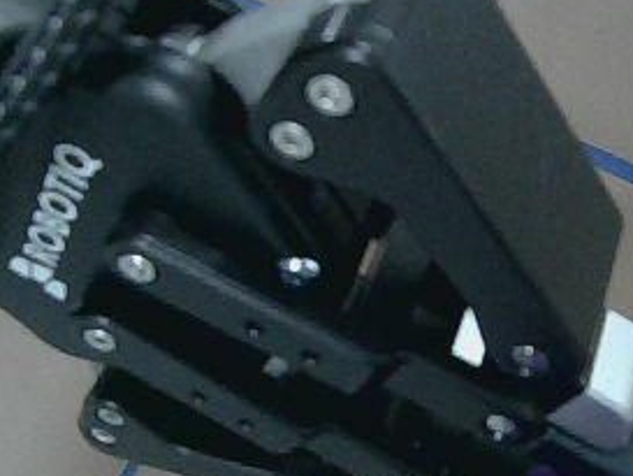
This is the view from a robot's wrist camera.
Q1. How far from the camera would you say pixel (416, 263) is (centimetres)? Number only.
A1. 16.9

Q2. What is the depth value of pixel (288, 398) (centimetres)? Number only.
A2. 18.7

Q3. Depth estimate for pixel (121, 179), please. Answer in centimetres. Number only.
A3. 15.8

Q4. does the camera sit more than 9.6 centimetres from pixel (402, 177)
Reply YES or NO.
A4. YES

